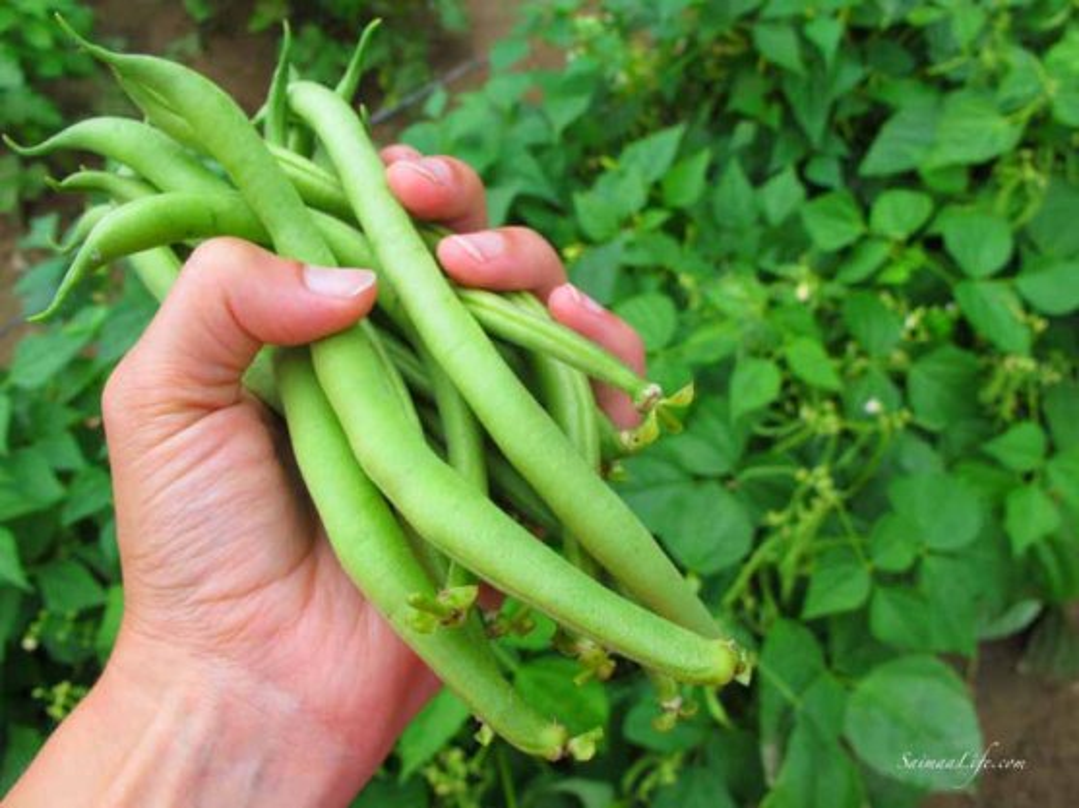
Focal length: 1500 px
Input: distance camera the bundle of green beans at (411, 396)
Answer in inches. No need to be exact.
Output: I'd estimate 14 inches.
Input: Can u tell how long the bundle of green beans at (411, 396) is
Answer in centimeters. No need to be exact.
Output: 20 centimeters, roughly.
